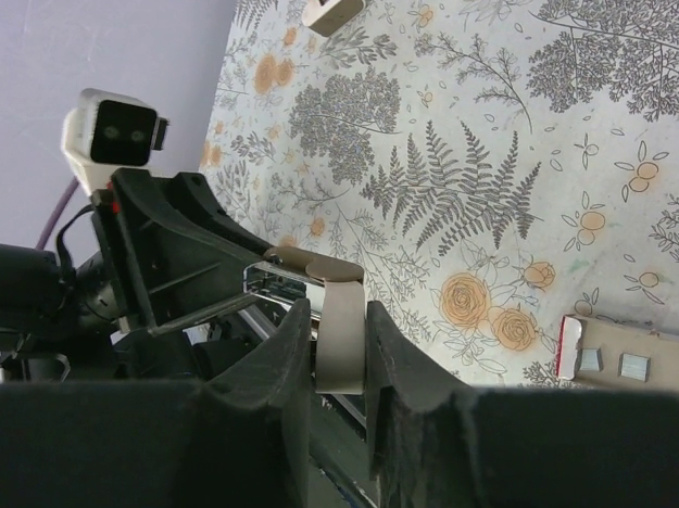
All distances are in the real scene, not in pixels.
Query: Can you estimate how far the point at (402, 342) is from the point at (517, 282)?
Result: 19.9 centimetres
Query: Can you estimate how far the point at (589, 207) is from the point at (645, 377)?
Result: 9.7 centimetres
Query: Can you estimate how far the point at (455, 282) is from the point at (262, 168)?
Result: 28.7 centimetres
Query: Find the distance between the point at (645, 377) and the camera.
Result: 22.0 centimetres
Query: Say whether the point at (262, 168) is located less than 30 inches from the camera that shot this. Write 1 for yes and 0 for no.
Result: 1
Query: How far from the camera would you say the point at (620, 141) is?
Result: 23.4 centimetres
